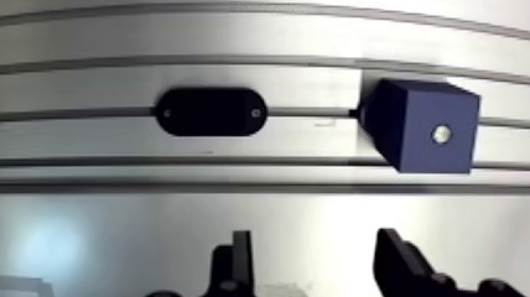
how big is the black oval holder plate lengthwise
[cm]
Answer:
10.4
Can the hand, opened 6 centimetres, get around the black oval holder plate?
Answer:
yes
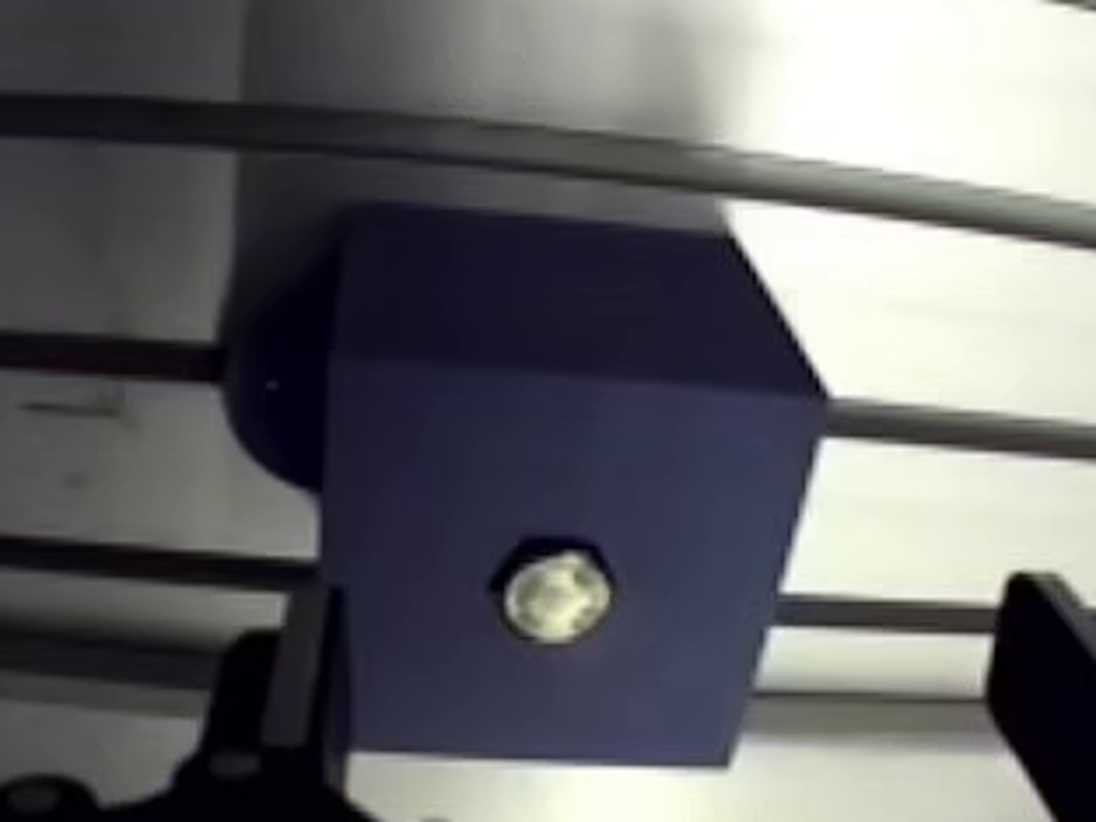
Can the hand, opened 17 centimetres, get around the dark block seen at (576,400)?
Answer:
yes
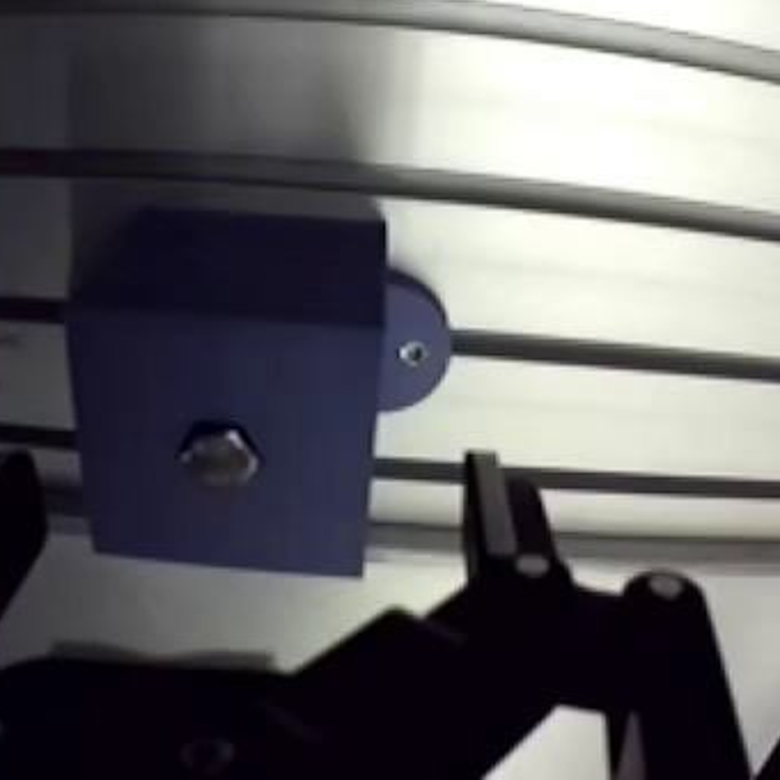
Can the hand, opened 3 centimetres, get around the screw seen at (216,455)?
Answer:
yes
